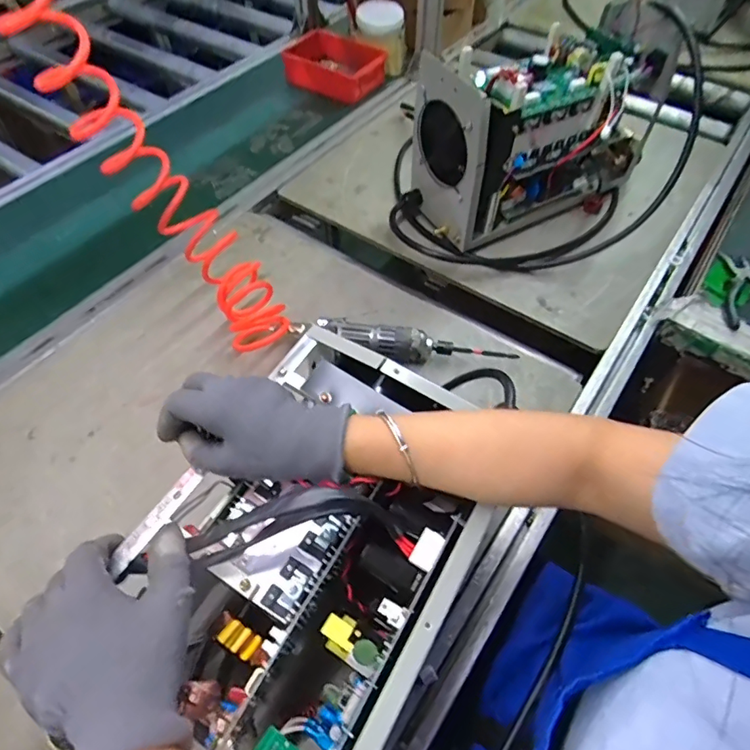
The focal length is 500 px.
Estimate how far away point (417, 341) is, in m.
0.619
